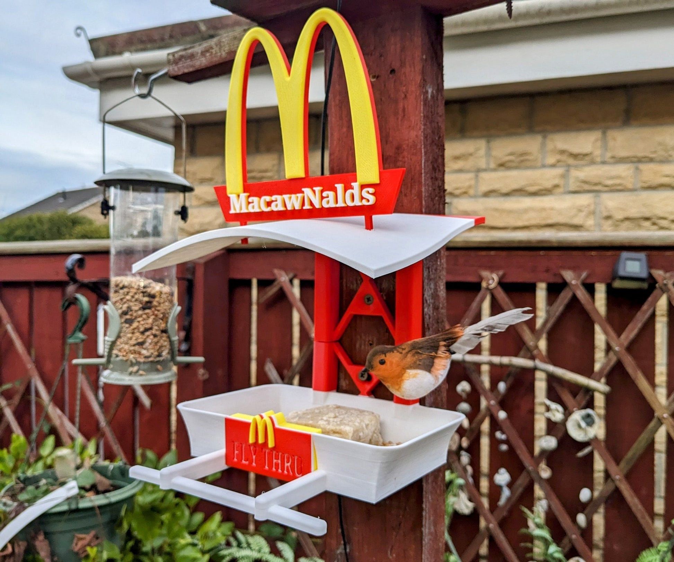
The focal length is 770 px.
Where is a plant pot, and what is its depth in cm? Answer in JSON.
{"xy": [85, 513], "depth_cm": 90.8}
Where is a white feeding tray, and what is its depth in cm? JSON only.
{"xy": [329, 452], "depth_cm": 50.4}
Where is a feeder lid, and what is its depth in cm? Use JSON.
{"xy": [330, 240], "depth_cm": 49.8}
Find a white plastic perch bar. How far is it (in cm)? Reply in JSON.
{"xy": [239, 500], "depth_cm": 49.5}
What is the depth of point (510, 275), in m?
0.924
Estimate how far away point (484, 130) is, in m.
1.149
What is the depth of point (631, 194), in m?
1.064
